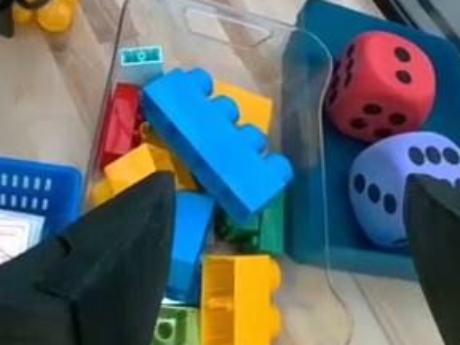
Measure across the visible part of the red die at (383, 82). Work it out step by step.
Actual size ≈ 10.4 cm
Opposite edges: (365, 139), (399, 37)
Size in the image = sqrt((399 - 365)^2 + (139 - 37)^2) = 108 px
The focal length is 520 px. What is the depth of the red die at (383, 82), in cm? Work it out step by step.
Distance from the camera = focal length * actual size / size in the image = 520 * 10.4 / 108 = 50.1 cm
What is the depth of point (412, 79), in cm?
48.1
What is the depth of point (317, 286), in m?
0.402
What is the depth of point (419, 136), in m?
0.446
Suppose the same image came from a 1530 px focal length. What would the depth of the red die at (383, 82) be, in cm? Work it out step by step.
Distance from the camera = focal length * actual size / size in the image = 1530 * 10.4 / 108 = 147.3 cm
